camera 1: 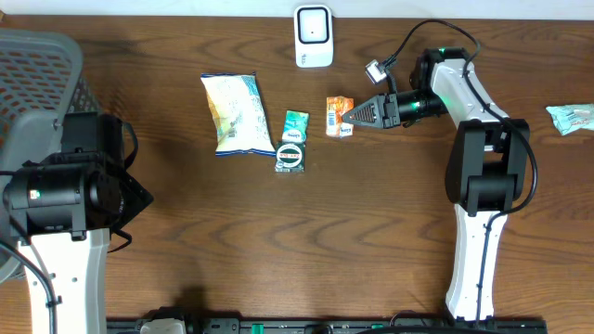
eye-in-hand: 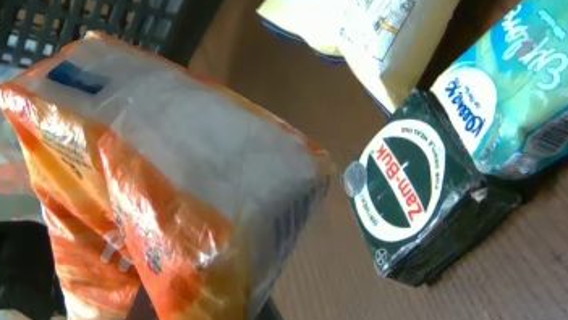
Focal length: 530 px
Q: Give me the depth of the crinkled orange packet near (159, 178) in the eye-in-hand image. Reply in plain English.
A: Depth: 7.2 centimetres.
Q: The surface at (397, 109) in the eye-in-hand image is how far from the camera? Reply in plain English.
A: Depth: 25.8 centimetres.
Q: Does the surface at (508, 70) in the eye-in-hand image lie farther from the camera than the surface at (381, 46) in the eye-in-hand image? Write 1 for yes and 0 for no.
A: 0
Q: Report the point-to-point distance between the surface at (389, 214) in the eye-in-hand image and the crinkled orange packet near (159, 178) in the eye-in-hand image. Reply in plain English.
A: My estimate is 18.6 centimetres.
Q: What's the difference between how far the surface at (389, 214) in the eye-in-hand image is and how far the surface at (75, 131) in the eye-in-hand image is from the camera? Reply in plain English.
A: 16.6 centimetres more distance.
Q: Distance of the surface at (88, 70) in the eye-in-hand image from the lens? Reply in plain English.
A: The depth is 8.9 centimetres.
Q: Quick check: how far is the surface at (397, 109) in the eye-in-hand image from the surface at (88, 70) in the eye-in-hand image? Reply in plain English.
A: I get 19.0 centimetres.
